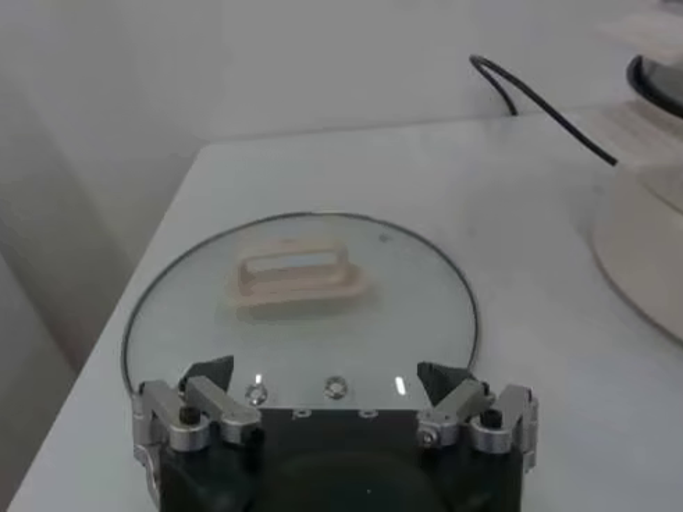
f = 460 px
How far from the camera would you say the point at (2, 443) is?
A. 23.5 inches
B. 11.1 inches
A. 23.5 inches
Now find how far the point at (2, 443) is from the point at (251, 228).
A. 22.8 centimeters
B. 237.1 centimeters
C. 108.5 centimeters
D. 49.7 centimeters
D. 49.7 centimeters
